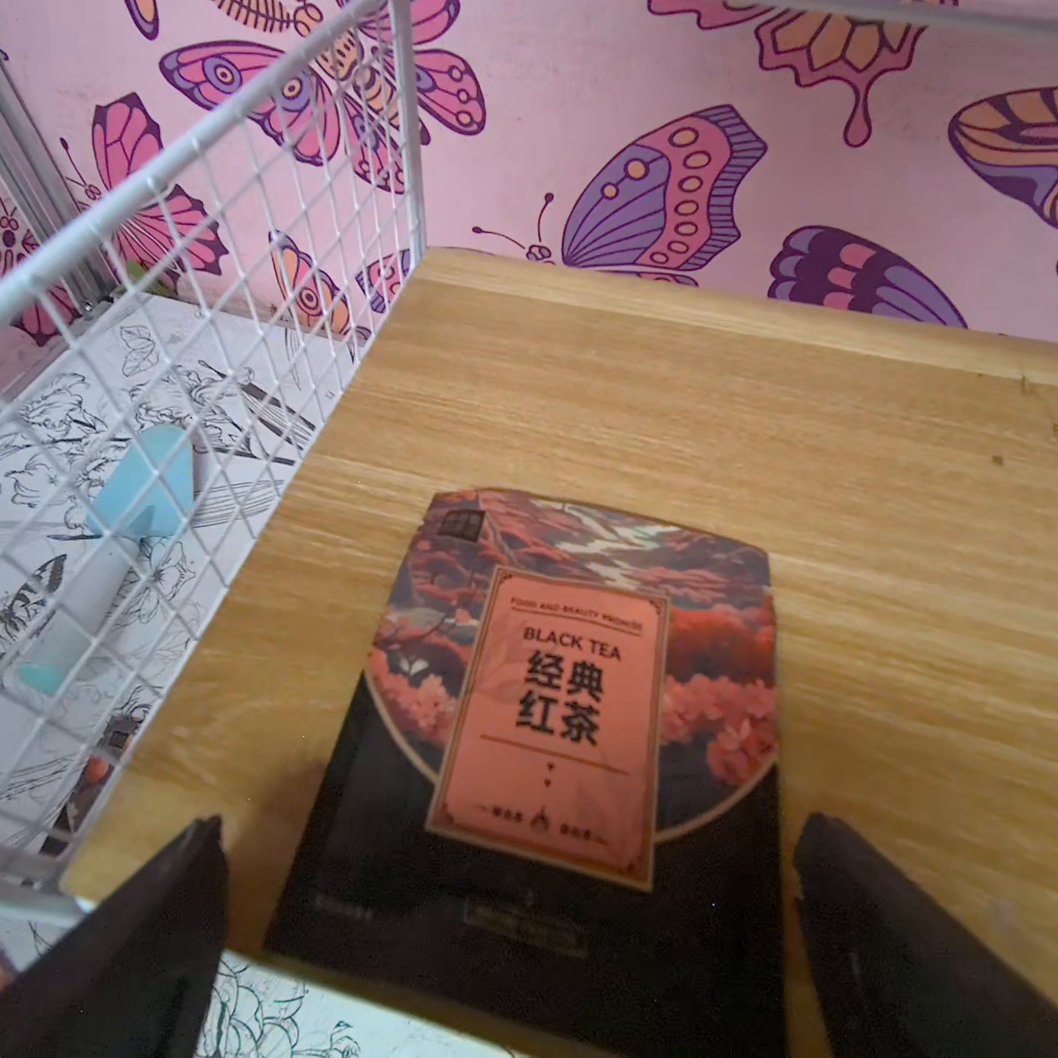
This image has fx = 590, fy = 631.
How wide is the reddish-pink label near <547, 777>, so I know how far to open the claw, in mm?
Around 36 millimetres
